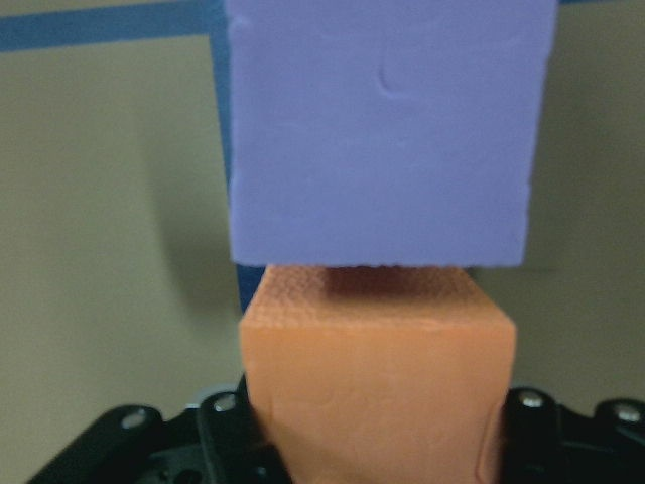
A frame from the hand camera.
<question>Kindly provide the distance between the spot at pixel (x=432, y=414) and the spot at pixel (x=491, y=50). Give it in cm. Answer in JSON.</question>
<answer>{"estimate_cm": 7.6}</answer>
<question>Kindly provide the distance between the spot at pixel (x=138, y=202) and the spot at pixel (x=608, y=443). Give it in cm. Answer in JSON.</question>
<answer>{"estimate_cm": 14.4}</answer>
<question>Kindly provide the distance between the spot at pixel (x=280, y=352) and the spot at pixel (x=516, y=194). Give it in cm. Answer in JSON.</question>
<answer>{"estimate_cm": 5.7}</answer>
